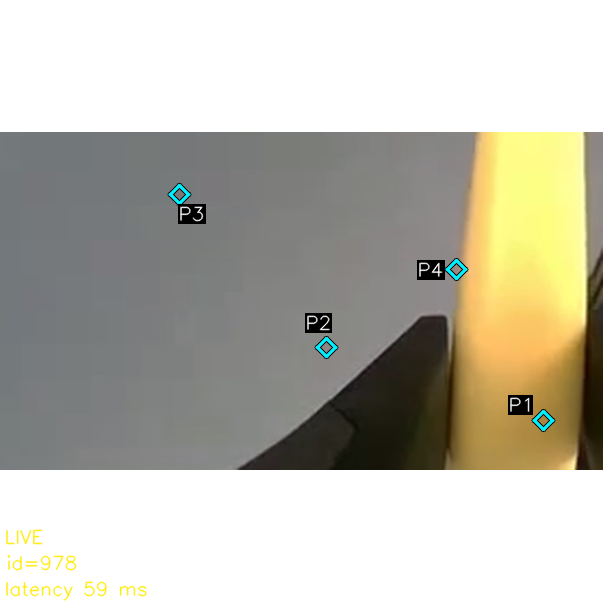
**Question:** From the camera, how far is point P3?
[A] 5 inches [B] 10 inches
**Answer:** [B]

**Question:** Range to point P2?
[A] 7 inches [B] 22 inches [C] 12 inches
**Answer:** [C]

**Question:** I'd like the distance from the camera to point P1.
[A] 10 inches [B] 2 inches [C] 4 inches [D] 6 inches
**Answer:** [C]

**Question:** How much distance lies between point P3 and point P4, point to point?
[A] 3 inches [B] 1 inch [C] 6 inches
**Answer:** [C]

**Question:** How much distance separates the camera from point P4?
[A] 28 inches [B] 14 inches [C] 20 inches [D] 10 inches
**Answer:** [B]

